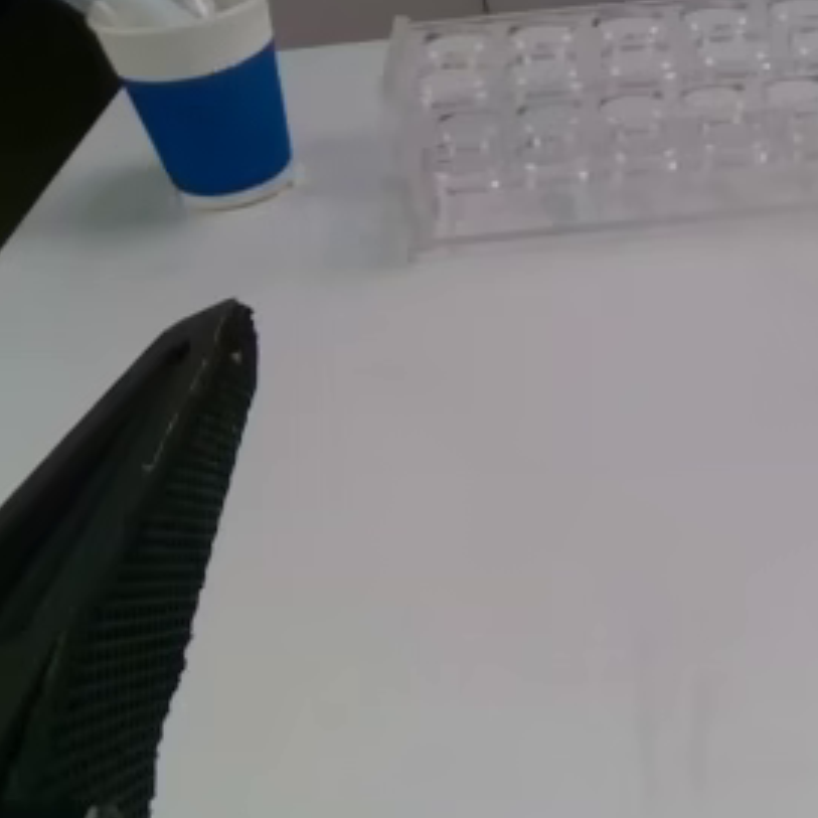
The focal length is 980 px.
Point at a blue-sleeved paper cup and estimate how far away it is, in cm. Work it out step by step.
Location: (200, 70)
Edge pixels: (187, 25), (252, 201)
Span in the image = √((252 − 187)² + (201 − 25)²) = 188 px
True span ≈ 8.6 cm
Depth = focal length × true span ÷ span in the image = 980 × 8.6 ÷ 188 = 44.8 cm
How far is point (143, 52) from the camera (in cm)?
40.6
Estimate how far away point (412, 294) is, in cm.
39.7
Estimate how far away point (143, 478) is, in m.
0.09
